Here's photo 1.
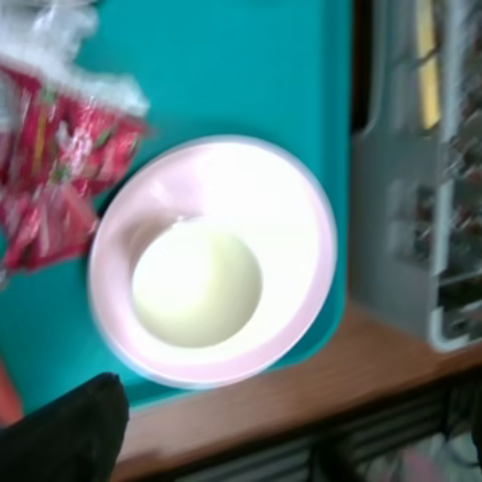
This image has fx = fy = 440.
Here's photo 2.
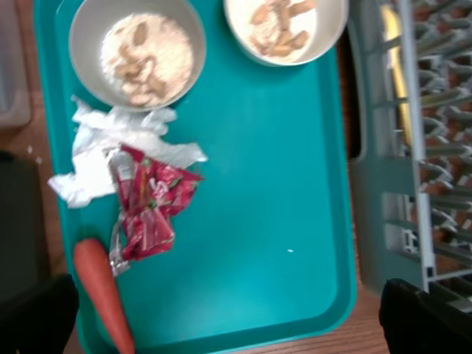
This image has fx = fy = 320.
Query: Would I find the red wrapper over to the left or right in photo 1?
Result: left
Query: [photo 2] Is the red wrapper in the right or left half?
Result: left
